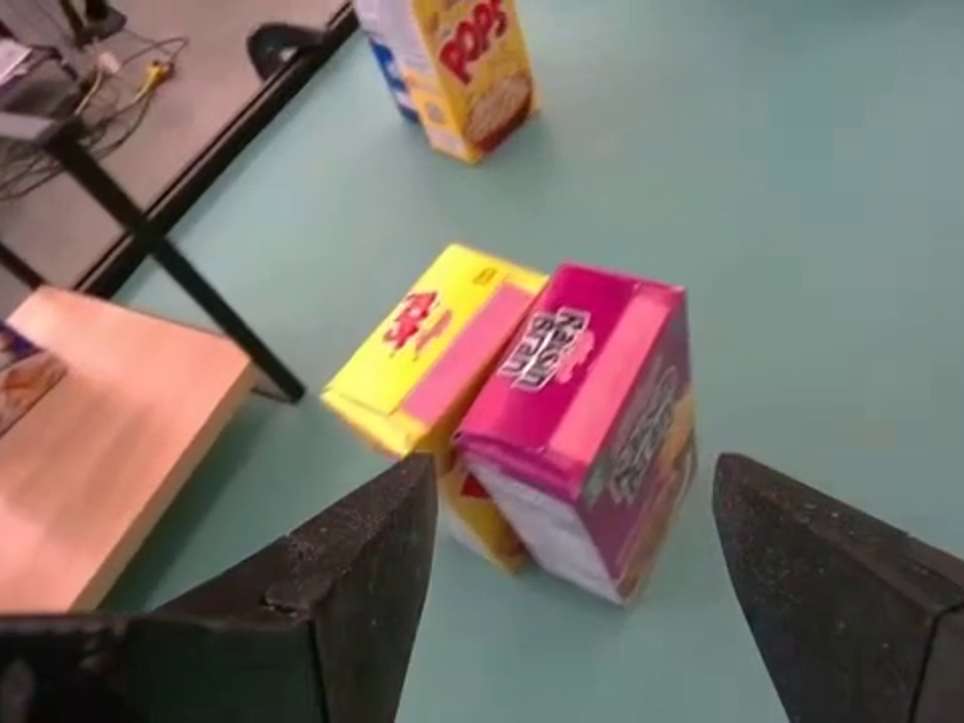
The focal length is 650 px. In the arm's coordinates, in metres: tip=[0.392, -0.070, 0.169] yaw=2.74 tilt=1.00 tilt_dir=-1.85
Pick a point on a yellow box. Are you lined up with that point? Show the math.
Yellow box: pixel (434, 362)
Spot straight below the gripper: (633, 688)
Error right in the picture ≈ -0.046 m
Error up in the picture ≈ 0.071 m
Picture right, in the arm's axes = (cos(yaw), sin(yaw)) = (cos(2.74), sin(2.74)) = (-0.920, 0.391)
Picture up, in the arm's axes = (-sin(yaw), cos(yaw)) = (-0.391, -0.920)
Move = error right * picture right + error up * picture up = -0.046 * (-0.920, 0.391) + 0.071 * (-0.391, -0.920) = (0.015, -0.083) m
New position = tip + move = (0.392, -0.070) + (0.015, -0.083) = (0.407, -0.153) m
Length of the move = sqrt(0.015^2 + (-0.083)^2) = 0.084 m
Lined up (within 0.02 m)? 0.084 >= 0.02, so no
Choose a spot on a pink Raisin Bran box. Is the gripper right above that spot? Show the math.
Pink Raisin Bran box: pixel (583, 424)
Spot straight below the gripper: (633, 688)
Error right in the picture ≈ -0.003 m
Error up in the picture ≈ 0.042 m
Picture right, in the arm's axes = (cos(yaw), sin(yaw)) = (cos(2.74), sin(2.74)) = (-0.920, 0.391)
Picture up, in the arm's axes = (-sin(yaw), cos(yaw)) = (-0.391, -0.920)
Move = error right * picture right + error up * picture up = -0.003 * (-0.920, 0.391) + 0.042 * (-0.391, -0.920) = (-0.014, -0.040) m
New position = tip + move = (0.392, -0.070) + (-0.014, -0.040) = (0.378, -0.110) m
Length of the move = sqrt((-0.014)^2 + (-0.040)^2) = 0.042 m
Lined up (within 0.02 m)? 0.042 >= 0.02, so no
